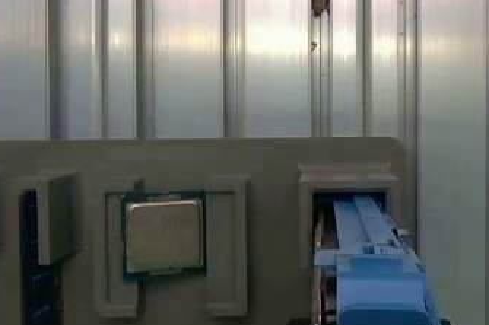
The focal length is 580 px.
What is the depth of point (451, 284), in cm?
26.8
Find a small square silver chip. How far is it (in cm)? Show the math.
Position in the image: (162, 223)
Edges: (124, 234), (202, 234)
Size in pixels = 202 - 124 = 78 px
Real size ≈ 3.2 cm
Distance = focal length * real size / size in pixels = 580 * 3.2 / 78 = 23.8 cm
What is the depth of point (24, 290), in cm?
22.9
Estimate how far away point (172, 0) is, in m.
0.265
